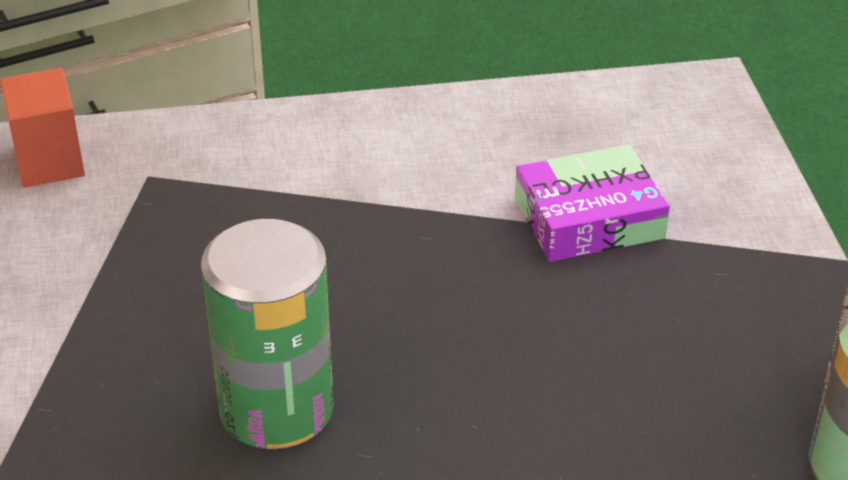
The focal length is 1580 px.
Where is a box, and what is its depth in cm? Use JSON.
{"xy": [591, 202], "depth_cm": 101.5}
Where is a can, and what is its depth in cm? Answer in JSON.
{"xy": [269, 332], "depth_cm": 82.9}
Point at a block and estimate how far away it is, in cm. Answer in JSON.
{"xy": [42, 127], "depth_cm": 104.5}
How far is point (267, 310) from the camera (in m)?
0.818
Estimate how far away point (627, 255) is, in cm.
102.0
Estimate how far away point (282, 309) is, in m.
0.820
